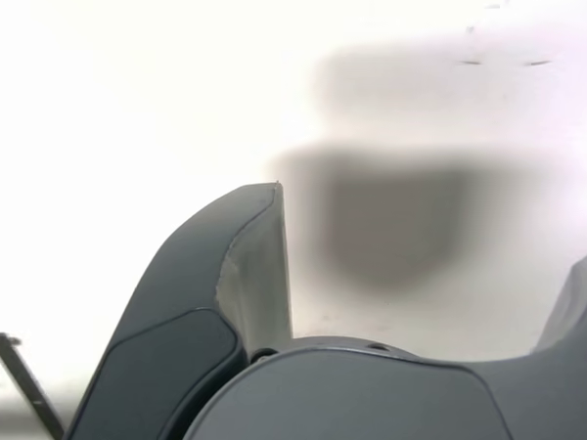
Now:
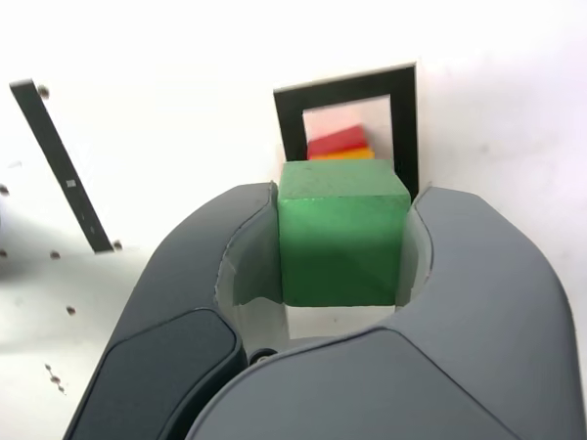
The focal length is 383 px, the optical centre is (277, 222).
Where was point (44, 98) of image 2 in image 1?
[16, 345]
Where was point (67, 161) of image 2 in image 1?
[36, 387]
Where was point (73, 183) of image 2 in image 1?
[41, 402]
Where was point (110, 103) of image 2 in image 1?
[77, 354]
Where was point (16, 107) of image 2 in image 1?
out of view
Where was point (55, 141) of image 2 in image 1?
[25, 373]
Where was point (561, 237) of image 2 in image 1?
out of view
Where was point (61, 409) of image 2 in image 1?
out of view
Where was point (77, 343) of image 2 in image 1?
out of view
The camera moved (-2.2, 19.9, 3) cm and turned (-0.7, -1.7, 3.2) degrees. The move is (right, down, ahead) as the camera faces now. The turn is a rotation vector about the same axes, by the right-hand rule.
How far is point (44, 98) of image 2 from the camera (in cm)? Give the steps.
In image 1: (16, 345)
Lens distortion: small
Corrected for the turn = (16, 345) rotated by (0.7, 1.7, -3.2) degrees = (40, 351)
Shift in y = 351 - 98 = 253 px
Pixels from centre = 351 - 222 = 129 px
Depth = (focal length · move down - pixels from centre · move ahead) / shift = (383 · 19.9 - 129 · 3) / 253 = (7621.7 - 387) / 253 = 7234.7 / 253 = 28.6 cm
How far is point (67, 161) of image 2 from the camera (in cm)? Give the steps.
In image 1: (36, 387)
Lens distortion: small
Corrected for the turn = (36, 387) rotated by (0.7, 1.7, -3.2) degrees = (62, 391)
Shift in y = 391 - 161 = 230 px
Pixels from centre = 391 - 222 = 169 px
Depth = (focal length · move down - pixels from centre · move ahead) / shift = (383 · 19.9 - 169 · 3) / 230 = (7621.7 - 507) / 230 = 7114.7 / 230 = 30.9 cm
